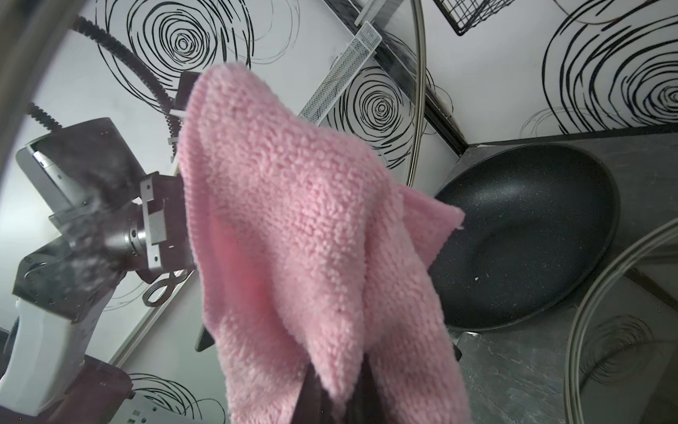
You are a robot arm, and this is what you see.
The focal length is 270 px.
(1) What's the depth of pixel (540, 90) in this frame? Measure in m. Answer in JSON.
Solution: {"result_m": 0.514}
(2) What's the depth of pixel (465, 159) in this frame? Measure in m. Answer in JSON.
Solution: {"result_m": 0.706}
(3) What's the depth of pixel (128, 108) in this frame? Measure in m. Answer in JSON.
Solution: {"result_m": 0.593}
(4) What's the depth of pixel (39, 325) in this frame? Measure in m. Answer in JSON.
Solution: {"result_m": 0.233}
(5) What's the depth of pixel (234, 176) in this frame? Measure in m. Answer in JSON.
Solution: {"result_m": 0.074}
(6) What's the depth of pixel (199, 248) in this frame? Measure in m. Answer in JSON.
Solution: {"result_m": 0.081}
